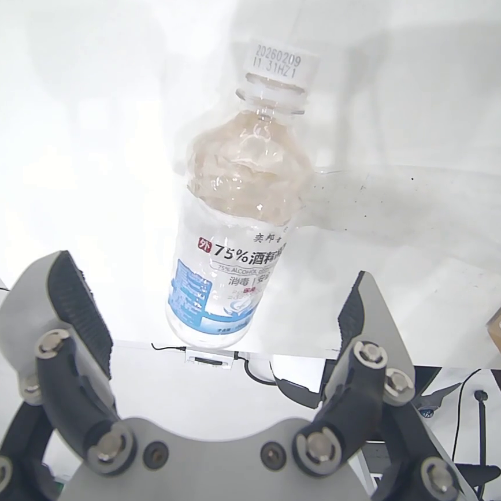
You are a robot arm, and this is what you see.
Compared with the label at (226,259), is the bottle at (249,168) down or up in the picture?
up

Does the width of the label at (226,259) exceed 0.03 metres? Answer yes or no.
yes

Is the bottle at (249,168) narrow enough to fit in a gripper that opens to 0.1 metres? Answer yes or no.
yes

